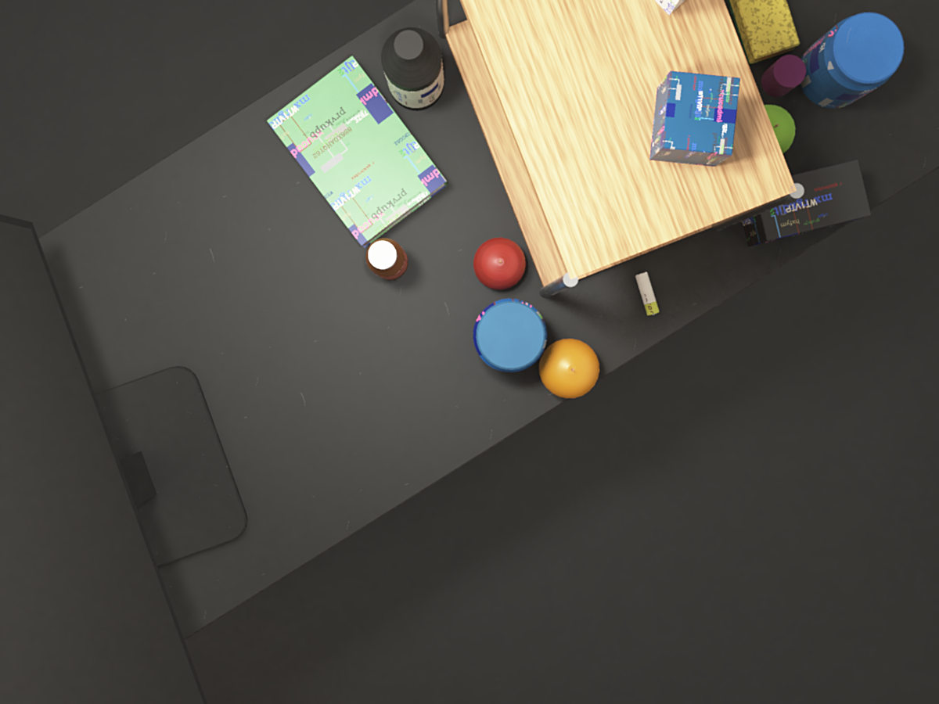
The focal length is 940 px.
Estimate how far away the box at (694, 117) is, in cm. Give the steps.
Real span ≈ 7.4 cm
Endpoints: (690, 163), (699, 74)
Span in the image = sqrt((699 - 690)^2 + (163 - 74)^2) = 89 px
Depth = focal length * real span / span in the image = 940 * 7.4 / 89 = 78.2 cm
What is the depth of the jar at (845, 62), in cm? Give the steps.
Real span ≈ 11.9 cm
Endpoints: (804, 91), (897, 28)
Span in the image = sqrt((897 - 804)^2 + (91 - 28)^2) = 112 px
Depth = focal length * real span / span in the image = 940 * 11.9 / 112 = 99.9 cm
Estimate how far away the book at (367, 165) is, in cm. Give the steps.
Real span ≈ 18.5 cm
Endpoints: (309, 88), (406, 216)
Span in the image = sqrt((406 - 309)^2 + (216 - 88)^2) = 161 px
Depth = focal length * real span / span in the image = 940 * 18.5 / 161 = 108.0 cm
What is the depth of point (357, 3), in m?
1.791
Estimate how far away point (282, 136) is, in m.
1.092
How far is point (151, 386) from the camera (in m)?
1.122
